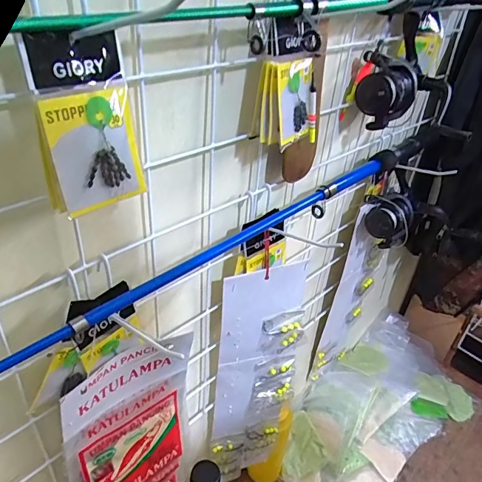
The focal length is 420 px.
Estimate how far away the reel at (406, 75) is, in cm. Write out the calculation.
Edge pixels: (403, 17), (443, 112)
Actual size ≈ 10.4 cm
Apparent size = √((443 - 403)² + (112 - 17)²) = 103 px
Depth = focal length × actual size / apparent size = 420 × 10.4 / 103 = 42.4 cm
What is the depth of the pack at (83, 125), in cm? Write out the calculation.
Edge pixels: (63, 30), (99, 209)
Actual size ≈ 9.5 cm
Apparent size = √((99 - 63)² + (209 - 30)²) = 183 px
Depth = focal length × actual size / apparent size = 420 × 9.5 / 183 = 21.8 cm
